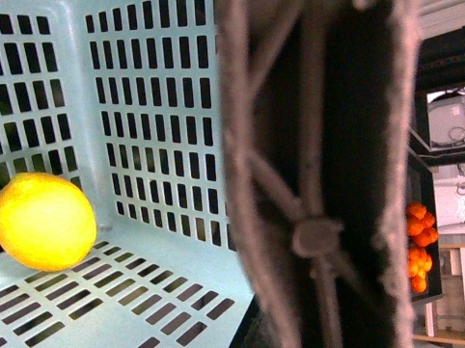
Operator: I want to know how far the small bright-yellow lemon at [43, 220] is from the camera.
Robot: about 25.7 centimeters
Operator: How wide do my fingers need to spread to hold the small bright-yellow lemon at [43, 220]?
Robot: about 7.2 centimeters
